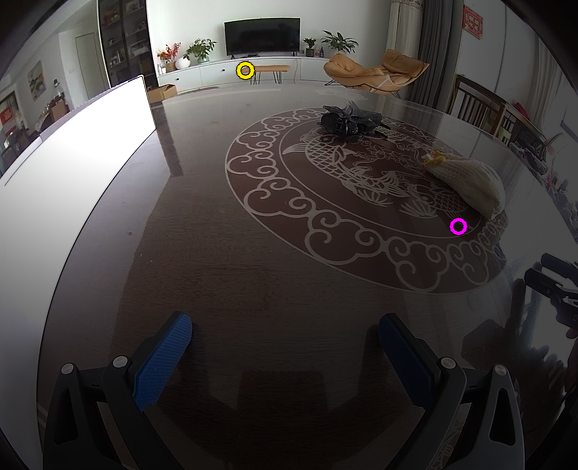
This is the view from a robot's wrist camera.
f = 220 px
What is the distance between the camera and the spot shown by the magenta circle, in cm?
It's about 16.4 centimetres away.

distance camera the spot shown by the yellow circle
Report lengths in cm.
Estimated at 167.4 centimetres.

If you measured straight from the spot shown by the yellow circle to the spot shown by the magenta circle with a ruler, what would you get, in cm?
Around 240.6 centimetres, point to point.

